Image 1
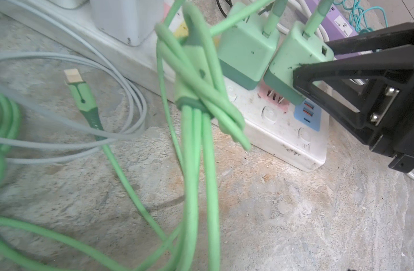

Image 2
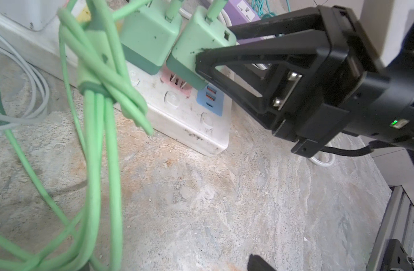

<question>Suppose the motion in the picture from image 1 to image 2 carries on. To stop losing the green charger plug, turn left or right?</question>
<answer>left</answer>
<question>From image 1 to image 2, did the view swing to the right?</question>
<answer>yes</answer>
